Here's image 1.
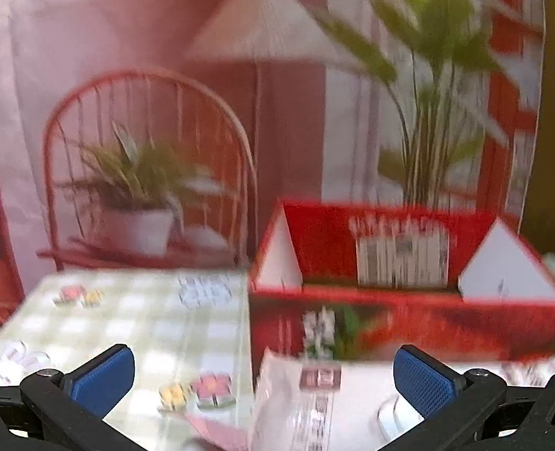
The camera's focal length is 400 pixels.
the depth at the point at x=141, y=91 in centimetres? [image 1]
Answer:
The camera is 62.1cm from the point at x=141, y=91.
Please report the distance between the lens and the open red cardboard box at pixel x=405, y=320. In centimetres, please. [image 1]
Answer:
Estimated at 31.6cm.
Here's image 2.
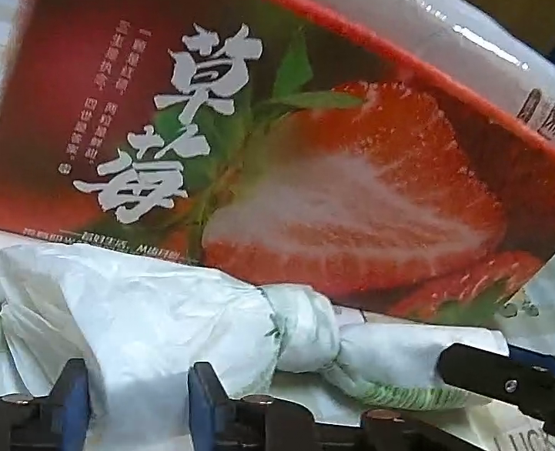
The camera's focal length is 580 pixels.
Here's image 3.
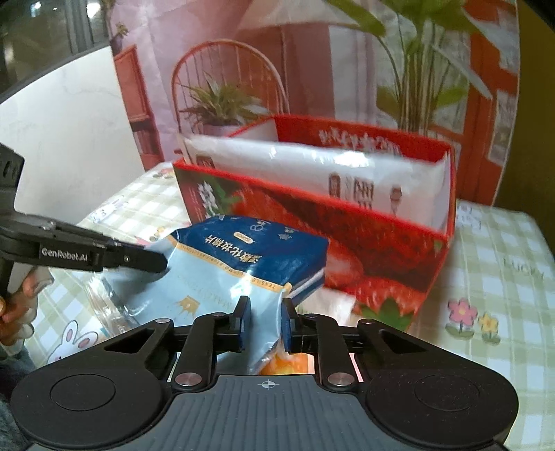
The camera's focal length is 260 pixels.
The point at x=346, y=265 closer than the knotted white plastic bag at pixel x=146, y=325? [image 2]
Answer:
No.
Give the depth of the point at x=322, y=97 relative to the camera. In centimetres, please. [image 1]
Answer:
61.6cm, roughly.
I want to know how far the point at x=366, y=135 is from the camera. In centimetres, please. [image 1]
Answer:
Roughly 63.7cm from the viewpoint.
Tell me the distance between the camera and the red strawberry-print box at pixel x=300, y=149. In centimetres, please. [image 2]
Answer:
Its depth is about 21.5cm.
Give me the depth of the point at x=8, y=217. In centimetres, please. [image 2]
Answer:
20.3cm from the camera.
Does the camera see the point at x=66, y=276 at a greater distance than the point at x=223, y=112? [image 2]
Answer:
No.
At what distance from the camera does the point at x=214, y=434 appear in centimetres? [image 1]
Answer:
Maybe 28.5cm.
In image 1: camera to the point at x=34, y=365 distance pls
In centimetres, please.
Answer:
About 39.0cm.
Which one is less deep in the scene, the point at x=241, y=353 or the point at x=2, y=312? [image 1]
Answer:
Pretty sure it's the point at x=241, y=353.
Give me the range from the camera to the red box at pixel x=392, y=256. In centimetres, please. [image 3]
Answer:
It's 18.0cm away.
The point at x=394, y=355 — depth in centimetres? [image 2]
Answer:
I'd say 23.6cm.
